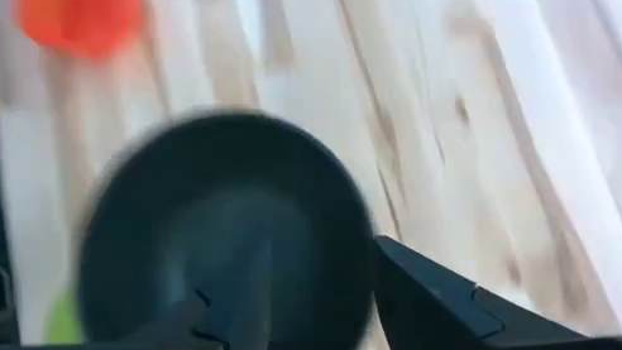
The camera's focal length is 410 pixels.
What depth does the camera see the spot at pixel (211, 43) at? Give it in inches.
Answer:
15.9 in.
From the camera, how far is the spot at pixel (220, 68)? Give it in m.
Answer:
0.398 m.
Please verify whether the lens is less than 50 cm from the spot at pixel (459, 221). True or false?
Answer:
True.
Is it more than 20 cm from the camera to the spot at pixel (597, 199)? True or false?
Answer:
True.
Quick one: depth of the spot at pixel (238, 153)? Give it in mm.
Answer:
221 mm.
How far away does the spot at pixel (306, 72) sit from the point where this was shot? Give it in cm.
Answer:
39.0 cm.
